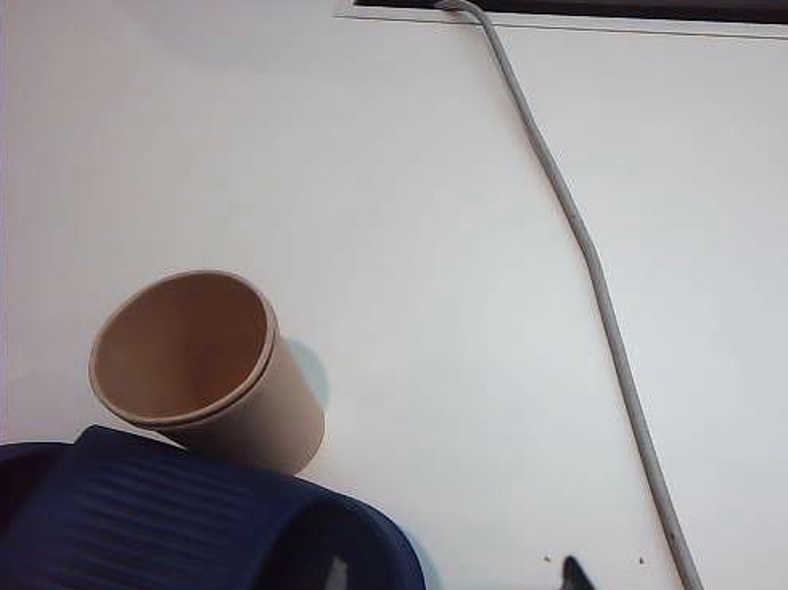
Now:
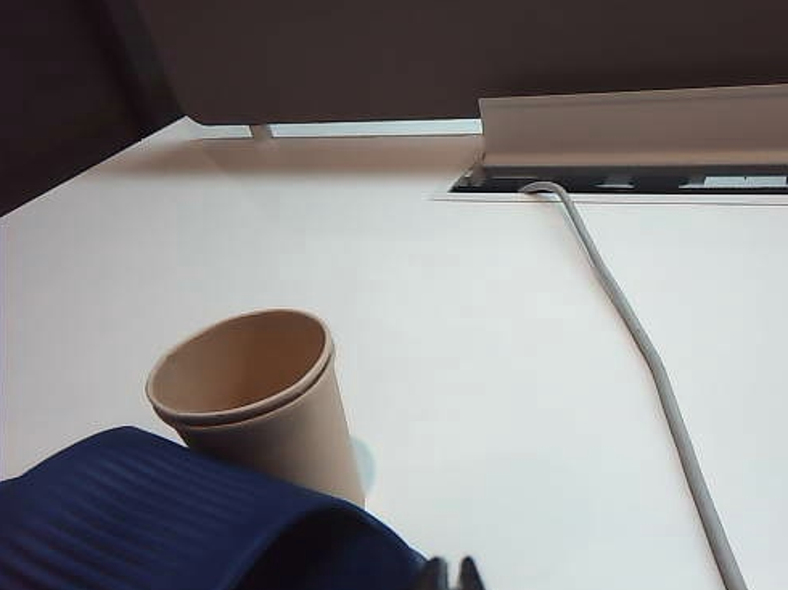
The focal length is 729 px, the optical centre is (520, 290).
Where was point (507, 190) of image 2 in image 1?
[421, 4]
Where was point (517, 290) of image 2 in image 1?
[445, 154]
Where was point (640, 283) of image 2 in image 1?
[573, 146]
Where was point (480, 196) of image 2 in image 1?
[391, 13]
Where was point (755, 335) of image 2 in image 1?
[684, 214]
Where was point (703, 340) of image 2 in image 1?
[635, 220]
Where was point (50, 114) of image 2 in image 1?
out of view
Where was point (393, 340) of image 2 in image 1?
[322, 221]
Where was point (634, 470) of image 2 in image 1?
[572, 374]
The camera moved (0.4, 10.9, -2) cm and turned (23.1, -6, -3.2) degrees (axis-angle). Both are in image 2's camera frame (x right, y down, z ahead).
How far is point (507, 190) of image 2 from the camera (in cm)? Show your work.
Same point in image 1: (421, 4)
Lens distortion: small
With the camera's turn undone = (421, 4) rotated by (-23.1, 6, 3.2) degrees = (510, 310)
Disparity in y = 310 − 190 = 120 px
Pixels from centre = 310 − 290 = 20 px
Depth = (focal length × move down − pixels from centre × move ahead) ÷ disparity = (729 × 10.9 − 20 × (-2)) ÷ 120 = (7946.1 − (-40)) ÷ 120 = 7986.1 ÷ 120 = 66.6 cm
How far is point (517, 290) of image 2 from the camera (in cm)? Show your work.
Same point in image 1: (445, 154)
Lens distortion: small
With the camera's turn undone = (445, 154) rotated by (-23.1, 6, 3.2) degrees = (522, 450)
Disparity in y = 450 − 290 = 160 px
Pixels from centre = 450 − 290 = 160 px
Depth = (focal length × move down − pixels from centre × move ahead) ÷ disparity = (729 × 10.9 − 160 × (-2)) ÷ 160 = (7946.1 − (-320)) ÷ 160 = 8266.1 ÷ 160 = 51.7 cm
